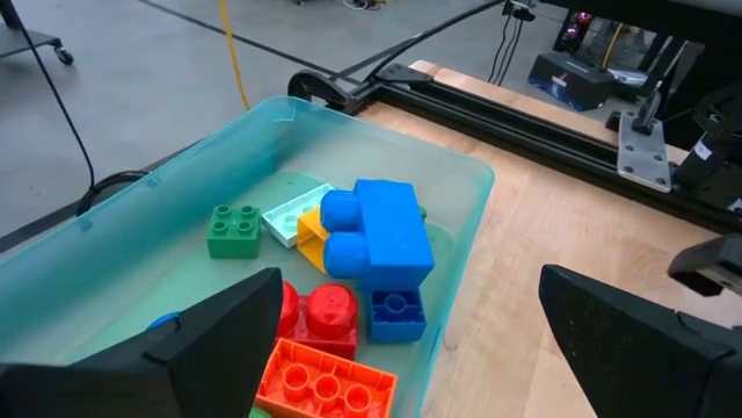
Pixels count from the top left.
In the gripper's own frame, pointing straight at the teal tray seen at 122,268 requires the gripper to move down.
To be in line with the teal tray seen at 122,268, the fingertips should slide 16cm to the left.
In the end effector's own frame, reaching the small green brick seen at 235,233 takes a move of 10cm to the left, 4cm down and 14cm forward.
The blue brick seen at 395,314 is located 11cm from the end effector's fingertips.
